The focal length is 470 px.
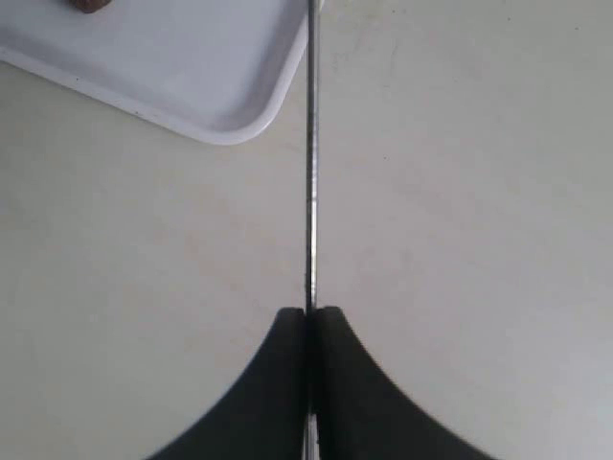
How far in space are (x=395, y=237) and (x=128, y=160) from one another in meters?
0.14

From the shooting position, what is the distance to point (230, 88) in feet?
0.81

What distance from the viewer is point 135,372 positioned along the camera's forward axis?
0.23 m

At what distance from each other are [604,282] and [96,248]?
10.60 inches

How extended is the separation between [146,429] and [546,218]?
9.22 inches

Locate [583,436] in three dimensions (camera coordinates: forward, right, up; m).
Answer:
(0.253, 0.148, -0.120)

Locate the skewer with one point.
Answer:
[309, 172]

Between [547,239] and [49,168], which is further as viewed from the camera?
[547,239]

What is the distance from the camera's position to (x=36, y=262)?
23.1 cm

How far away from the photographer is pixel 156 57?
0.24m

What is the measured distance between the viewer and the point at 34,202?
23.3 centimetres

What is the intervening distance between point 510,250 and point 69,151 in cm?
23.5

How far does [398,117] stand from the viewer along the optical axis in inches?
10.08

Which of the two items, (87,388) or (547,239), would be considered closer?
(87,388)

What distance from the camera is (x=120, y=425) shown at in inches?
9.00

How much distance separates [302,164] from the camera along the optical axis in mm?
248

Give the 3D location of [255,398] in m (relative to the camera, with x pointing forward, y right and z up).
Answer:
(0.077, -0.008, -0.030)

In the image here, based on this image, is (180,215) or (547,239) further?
(547,239)
